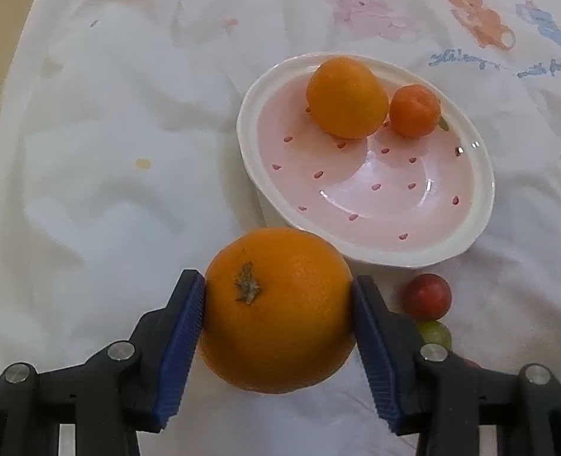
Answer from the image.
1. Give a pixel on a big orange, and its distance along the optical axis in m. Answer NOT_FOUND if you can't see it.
(x=277, y=309), 0.107m
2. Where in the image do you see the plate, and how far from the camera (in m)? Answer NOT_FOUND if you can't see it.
(x=464, y=239), 0.221m
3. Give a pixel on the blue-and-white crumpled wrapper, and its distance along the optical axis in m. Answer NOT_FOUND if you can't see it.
NOT_FOUND
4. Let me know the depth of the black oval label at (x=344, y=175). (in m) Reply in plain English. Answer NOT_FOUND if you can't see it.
NOT_FOUND
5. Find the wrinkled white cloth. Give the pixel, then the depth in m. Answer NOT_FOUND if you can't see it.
(x=156, y=94), 0.254m
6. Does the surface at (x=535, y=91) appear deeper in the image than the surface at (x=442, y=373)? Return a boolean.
true
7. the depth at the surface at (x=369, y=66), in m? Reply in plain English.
The photo places the surface at (x=369, y=66) at a depth of 0.297m.
